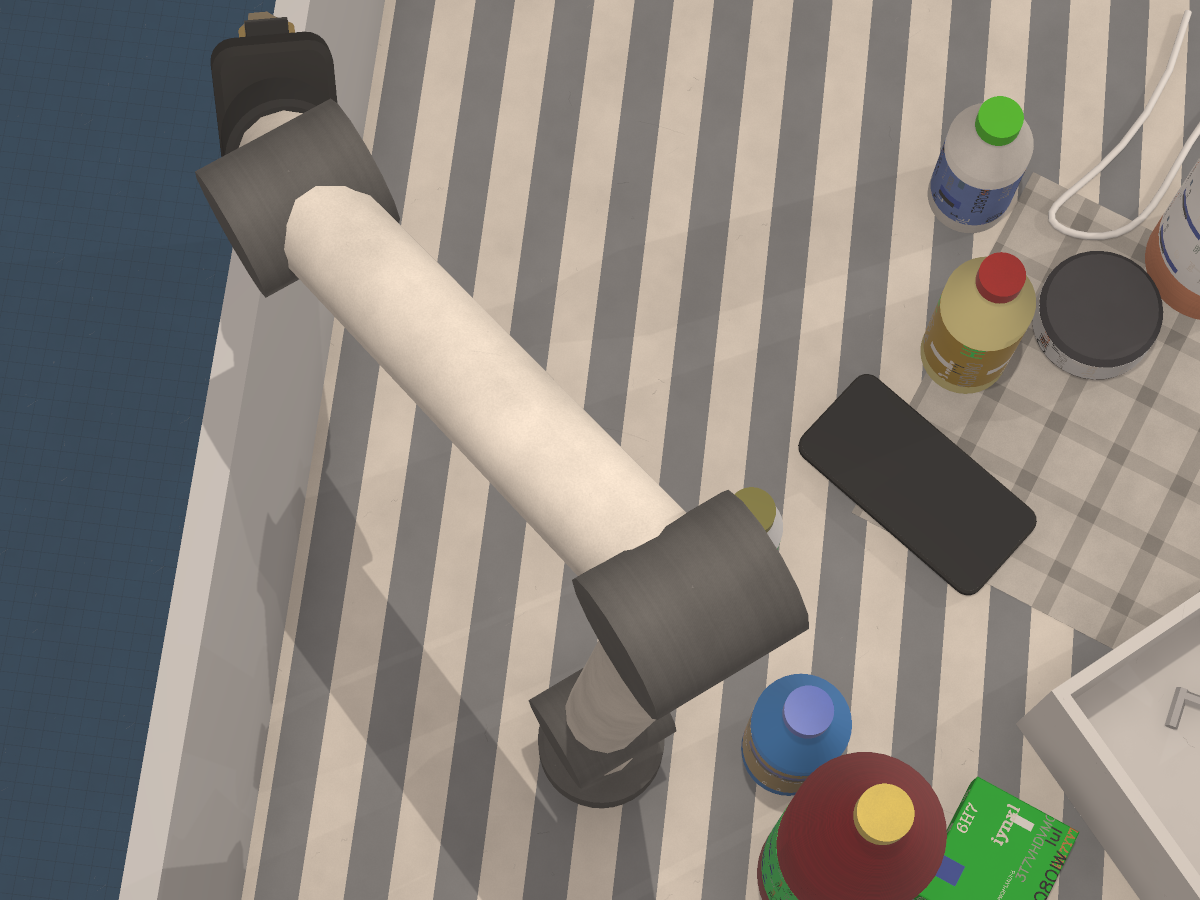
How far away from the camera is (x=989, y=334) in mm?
1463

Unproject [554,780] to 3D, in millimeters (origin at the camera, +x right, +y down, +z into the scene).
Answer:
(-29, 213, 1461)

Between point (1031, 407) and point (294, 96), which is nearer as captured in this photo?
point (294, 96)

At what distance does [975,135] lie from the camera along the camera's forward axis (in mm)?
1502

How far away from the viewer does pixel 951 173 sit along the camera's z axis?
60.48 inches

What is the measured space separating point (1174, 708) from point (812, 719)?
0.290m

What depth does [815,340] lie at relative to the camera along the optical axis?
1.581m

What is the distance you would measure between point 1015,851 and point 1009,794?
0.037 metres

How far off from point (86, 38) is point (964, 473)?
121.4cm

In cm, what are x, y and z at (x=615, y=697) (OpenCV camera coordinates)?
(0.7, 11.5, 105.4)

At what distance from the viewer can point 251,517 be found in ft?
4.415

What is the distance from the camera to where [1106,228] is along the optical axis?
160.6cm

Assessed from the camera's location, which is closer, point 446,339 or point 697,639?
point 697,639

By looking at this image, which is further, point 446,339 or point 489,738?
point 489,738

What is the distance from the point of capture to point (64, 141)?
2.326 metres

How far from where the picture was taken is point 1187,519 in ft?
5.071

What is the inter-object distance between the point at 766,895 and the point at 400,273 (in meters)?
0.641

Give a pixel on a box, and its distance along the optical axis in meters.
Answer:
[999,849], 1.454 meters
